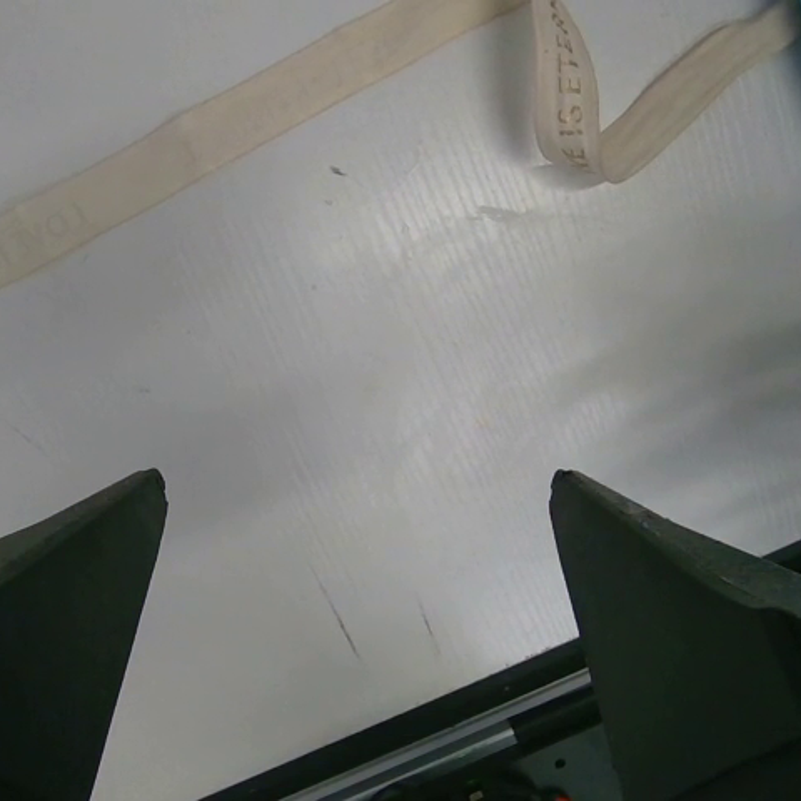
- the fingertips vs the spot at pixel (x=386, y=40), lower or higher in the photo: lower
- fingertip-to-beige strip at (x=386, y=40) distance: 8 inches
